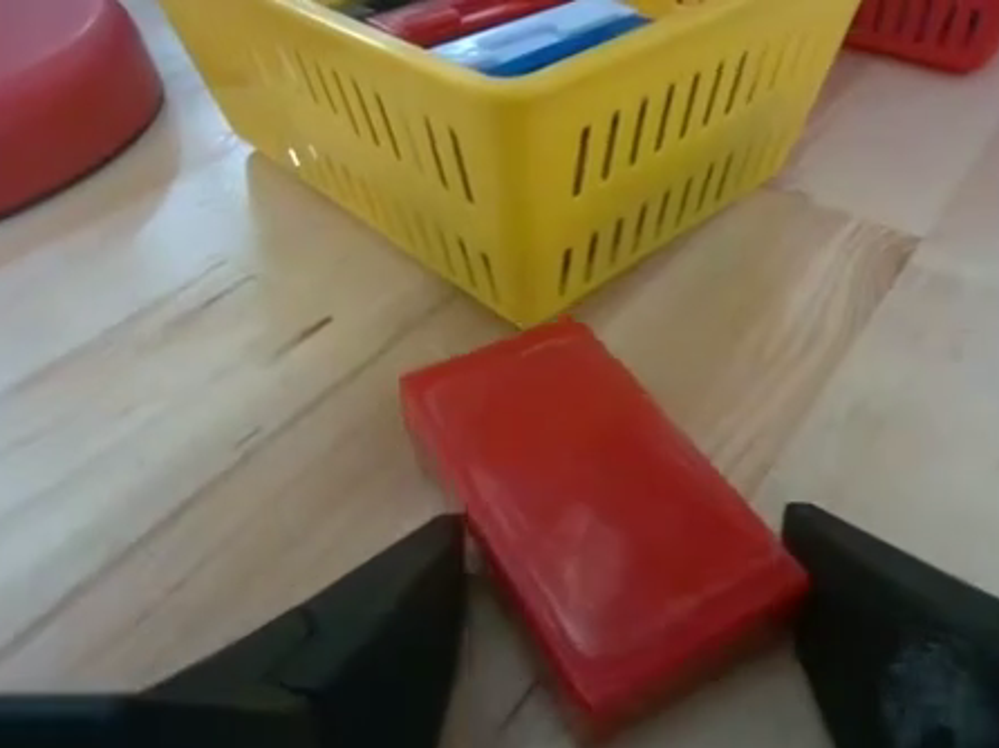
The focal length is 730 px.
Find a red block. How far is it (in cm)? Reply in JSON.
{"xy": [650, 578], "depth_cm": 9.0}
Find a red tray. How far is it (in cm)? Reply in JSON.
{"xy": [948, 34], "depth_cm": 21.9}
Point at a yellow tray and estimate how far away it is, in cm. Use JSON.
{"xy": [529, 178], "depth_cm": 11.0}
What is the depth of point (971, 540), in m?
0.111
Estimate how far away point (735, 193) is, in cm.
17.3
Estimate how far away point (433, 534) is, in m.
0.095
